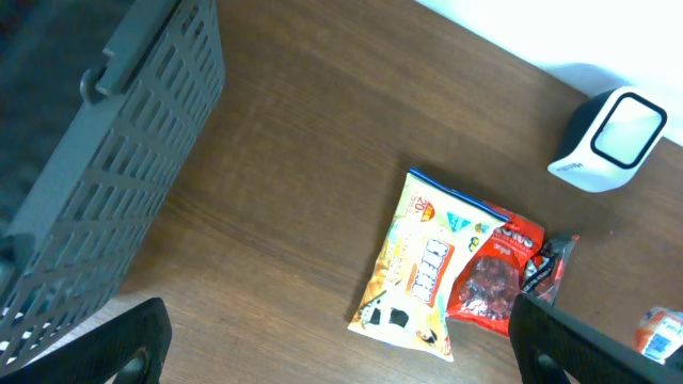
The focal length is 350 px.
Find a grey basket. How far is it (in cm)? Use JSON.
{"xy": [91, 164], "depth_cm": 21.5}
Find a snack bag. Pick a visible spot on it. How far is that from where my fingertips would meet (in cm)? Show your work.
Where the fingertips would meet: at (339, 315), depth ≈ 9.5 cm
Snack bag: at (444, 223), depth ≈ 43.3 cm
Forward = object depth - fingertip depth = 43.3 - 9.5 = 33.8 cm
Right of the fingertips ≈ 12.7 cm
Down from the fingertips ≈ 0.4 cm
Total distance = sqrt(forward^2 + right^2 + down^2) = sqrt(33.8^2 + 12.7^2 + 0.4^2) = 36.1 cm
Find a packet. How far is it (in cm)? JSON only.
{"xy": [657, 342], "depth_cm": 33.2}
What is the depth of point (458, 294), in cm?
44.5
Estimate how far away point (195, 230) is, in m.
0.438
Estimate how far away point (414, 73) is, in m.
0.496
